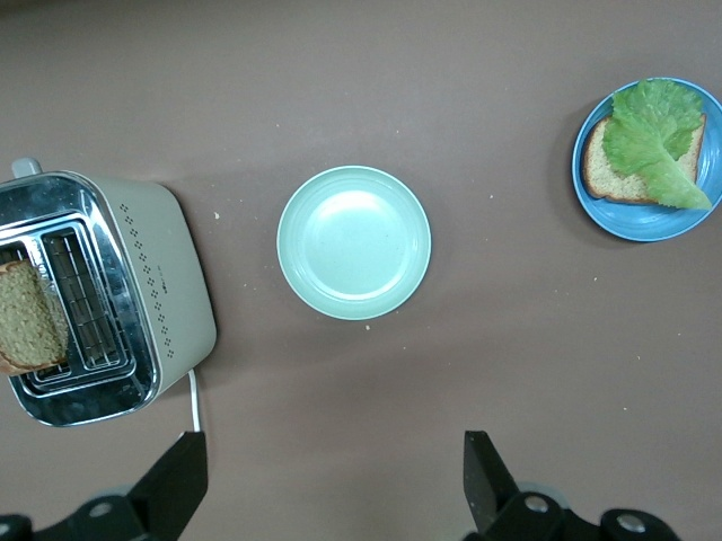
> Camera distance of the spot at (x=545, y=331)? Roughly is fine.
The spot at (x=545, y=331) sits about 59 cm away.
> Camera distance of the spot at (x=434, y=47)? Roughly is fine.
The spot at (x=434, y=47) sits about 55 cm away.
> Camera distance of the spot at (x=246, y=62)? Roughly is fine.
The spot at (x=246, y=62) sits about 56 cm away.
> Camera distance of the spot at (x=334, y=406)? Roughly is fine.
The spot at (x=334, y=406) sits about 62 cm away.
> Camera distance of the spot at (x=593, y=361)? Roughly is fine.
The spot at (x=593, y=361) sits about 60 cm away.
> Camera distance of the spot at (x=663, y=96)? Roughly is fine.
The spot at (x=663, y=96) sits about 52 cm away.
